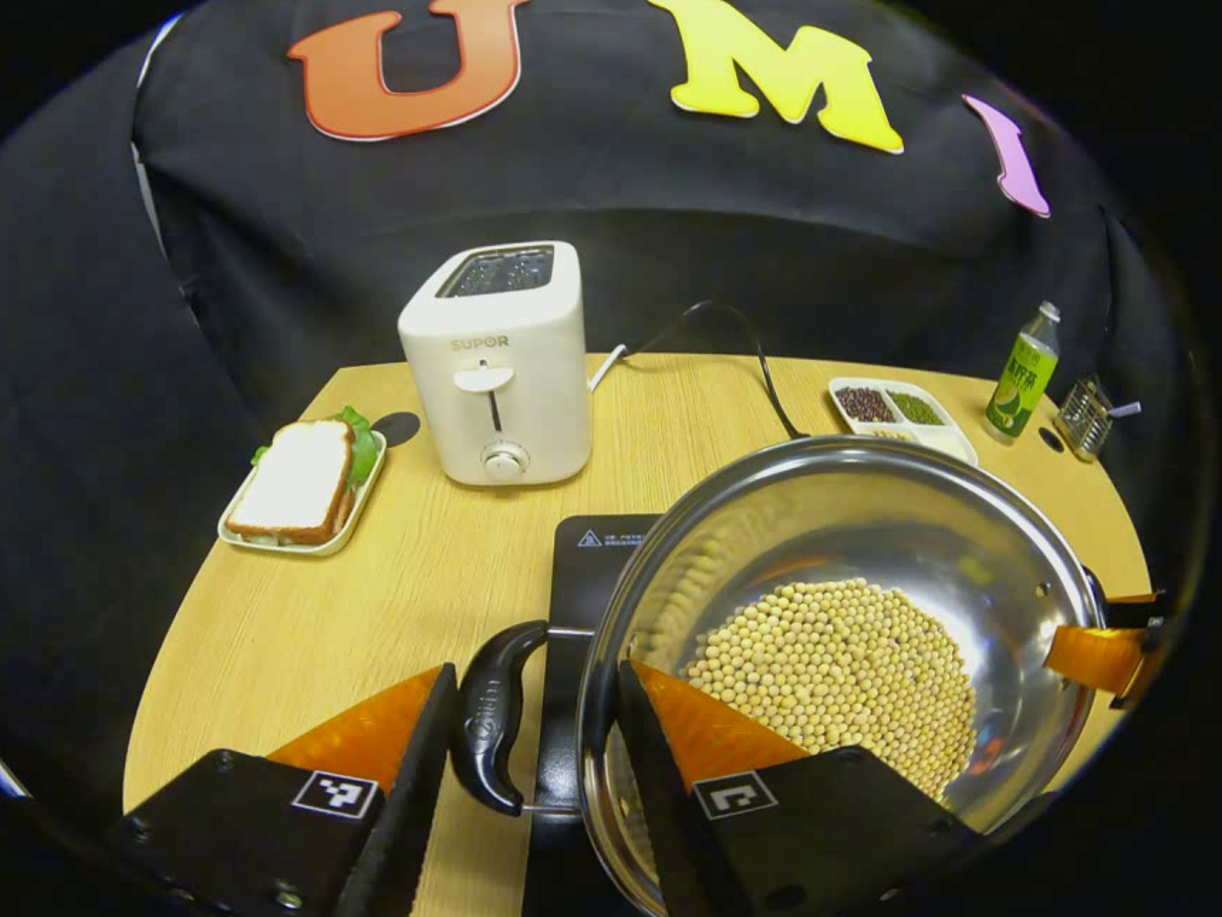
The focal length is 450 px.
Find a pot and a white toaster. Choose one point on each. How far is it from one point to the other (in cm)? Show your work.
Pot: pixel (833, 508), depth ≈ 19.3 cm
White toaster: pixel (492, 320), depth ≈ 23.9 cm
Gap across the image ≈ 20.8 cm
Depth gap = 23.9 - 19.3 = 4.6 cm
Straight-line distance = sqrt(gap across the image^2 + depth gap^2) = sqrt(20.8^2 + 4.6^2) = 21.3 cm
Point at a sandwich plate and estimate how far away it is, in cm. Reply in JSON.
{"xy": [328, 548], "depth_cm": 28.9}
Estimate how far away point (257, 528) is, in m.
0.278
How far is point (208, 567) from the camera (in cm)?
29.5
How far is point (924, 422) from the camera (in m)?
0.346
